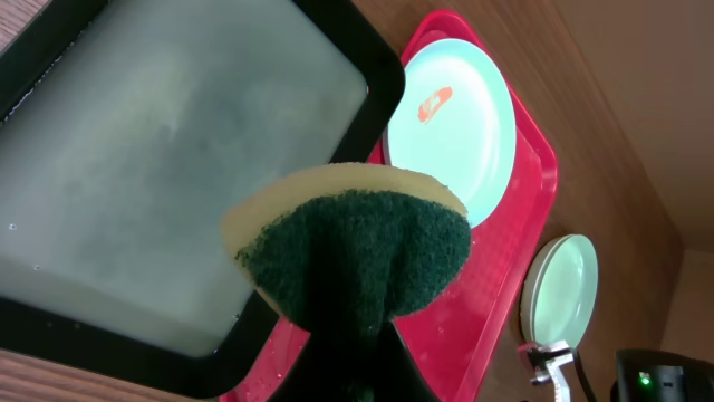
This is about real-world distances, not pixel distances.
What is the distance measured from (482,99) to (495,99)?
1.6 cm

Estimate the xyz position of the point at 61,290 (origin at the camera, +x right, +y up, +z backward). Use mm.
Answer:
(-168, -51, -202)

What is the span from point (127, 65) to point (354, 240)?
21.2 cm

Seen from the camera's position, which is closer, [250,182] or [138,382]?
[138,382]

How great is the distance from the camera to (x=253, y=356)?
23.5cm

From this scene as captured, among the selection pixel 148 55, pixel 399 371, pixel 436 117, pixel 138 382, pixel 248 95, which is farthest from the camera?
pixel 436 117

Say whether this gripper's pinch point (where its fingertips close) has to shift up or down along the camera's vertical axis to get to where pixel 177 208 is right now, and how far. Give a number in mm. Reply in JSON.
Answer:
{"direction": "up", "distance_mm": 29}

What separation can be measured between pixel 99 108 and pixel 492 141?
1.177 ft

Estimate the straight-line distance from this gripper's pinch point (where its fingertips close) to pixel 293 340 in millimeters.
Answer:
214

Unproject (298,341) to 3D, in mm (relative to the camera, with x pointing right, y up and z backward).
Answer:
(-48, -113, -291)

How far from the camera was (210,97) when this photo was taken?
0.239 meters

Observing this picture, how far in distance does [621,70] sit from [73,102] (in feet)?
2.122

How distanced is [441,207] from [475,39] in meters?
0.347

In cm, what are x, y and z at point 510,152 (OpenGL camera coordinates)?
(17.4, 5.6, -41.3)

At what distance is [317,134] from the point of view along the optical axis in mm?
285

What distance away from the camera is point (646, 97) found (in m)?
0.547

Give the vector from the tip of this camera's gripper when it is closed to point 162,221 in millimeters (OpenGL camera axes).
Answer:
(-123, 21, -133)

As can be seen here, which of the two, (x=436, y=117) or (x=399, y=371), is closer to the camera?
(x=399, y=371)

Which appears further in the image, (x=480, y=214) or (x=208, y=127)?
(x=480, y=214)

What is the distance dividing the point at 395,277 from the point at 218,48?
0.726 feet

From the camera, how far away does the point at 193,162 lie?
0.236 meters

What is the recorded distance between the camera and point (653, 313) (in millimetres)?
789

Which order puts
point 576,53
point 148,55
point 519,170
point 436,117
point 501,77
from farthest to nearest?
1. point 576,53
2. point 519,170
3. point 501,77
4. point 436,117
5. point 148,55

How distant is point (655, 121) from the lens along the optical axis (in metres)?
0.579

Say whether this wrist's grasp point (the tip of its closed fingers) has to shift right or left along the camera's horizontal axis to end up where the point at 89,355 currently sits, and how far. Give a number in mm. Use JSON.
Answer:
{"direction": "left", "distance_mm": 141}

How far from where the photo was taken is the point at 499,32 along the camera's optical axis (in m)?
0.412

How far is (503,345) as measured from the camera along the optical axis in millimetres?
470
